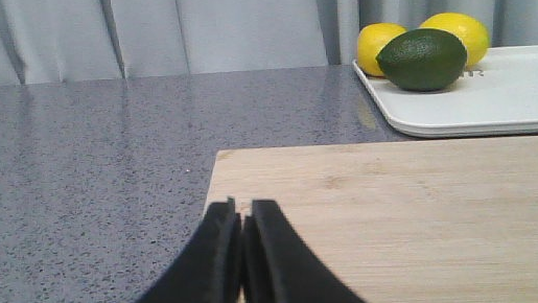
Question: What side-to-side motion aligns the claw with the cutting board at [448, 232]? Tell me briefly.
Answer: 10.7 centimeters right.

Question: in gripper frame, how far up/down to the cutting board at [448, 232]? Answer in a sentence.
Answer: Shift 7.5 centimeters down.

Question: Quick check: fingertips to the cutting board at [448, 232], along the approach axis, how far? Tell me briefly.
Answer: About 12.6 centimeters, forward only.

